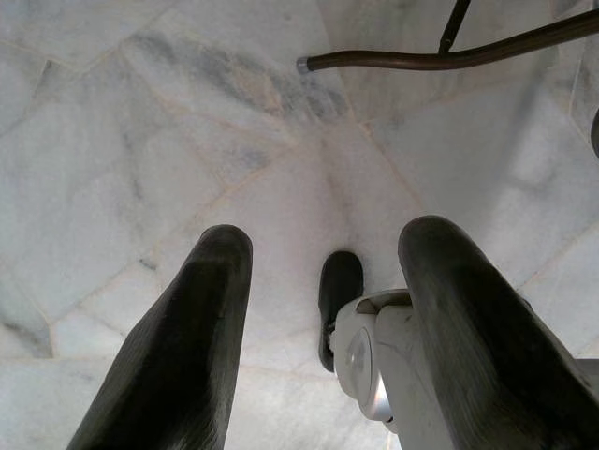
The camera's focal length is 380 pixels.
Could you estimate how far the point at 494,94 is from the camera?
Maybe 0.651 m.
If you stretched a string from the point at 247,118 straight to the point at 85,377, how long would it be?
They're about 0.523 m apart.
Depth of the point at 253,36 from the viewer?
The camera is 0.651 m from the point at 253,36.
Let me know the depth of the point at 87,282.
Estimated at 0.653 m.
